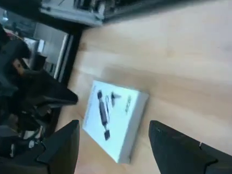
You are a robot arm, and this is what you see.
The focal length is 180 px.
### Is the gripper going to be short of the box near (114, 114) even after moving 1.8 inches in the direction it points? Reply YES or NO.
YES

